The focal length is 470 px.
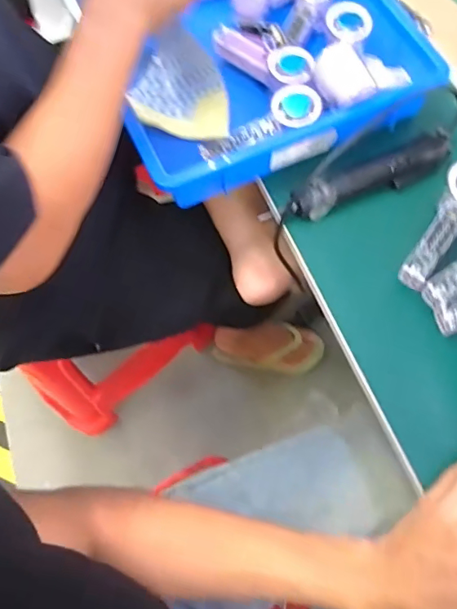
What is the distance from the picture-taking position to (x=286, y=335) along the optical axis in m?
1.245

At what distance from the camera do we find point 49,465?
1.239 metres

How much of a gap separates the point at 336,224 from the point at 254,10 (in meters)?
0.326

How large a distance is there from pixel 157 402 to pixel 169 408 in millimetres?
35

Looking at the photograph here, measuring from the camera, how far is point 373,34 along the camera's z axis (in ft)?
1.903

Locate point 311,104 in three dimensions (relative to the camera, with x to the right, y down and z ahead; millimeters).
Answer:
(94, -226, 511)

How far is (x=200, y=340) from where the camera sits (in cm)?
121.8

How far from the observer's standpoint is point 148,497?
1.317 feet

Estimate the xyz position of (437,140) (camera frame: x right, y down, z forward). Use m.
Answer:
(0.246, -0.193, 0.528)

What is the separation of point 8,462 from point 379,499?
3.303 ft

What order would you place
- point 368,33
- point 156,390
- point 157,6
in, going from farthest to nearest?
point 156,390 > point 368,33 > point 157,6

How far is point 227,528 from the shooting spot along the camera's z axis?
0.409 meters

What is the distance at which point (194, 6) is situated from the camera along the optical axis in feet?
2.125

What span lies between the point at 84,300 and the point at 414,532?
0.443 m

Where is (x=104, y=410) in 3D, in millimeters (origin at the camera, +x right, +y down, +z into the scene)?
(-278, 235, 1130)

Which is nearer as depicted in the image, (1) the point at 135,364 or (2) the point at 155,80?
(2) the point at 155,80

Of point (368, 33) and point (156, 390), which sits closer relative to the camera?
point (368, 33)

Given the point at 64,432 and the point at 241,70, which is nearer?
the point at 241,70

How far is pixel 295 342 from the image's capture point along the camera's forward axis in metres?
1.236

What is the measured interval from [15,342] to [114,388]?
0.522 m

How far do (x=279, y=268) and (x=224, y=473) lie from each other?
0.265 meters

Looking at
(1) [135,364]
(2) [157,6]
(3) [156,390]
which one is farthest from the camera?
(3) [156,390]

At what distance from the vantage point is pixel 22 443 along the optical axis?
1.259m
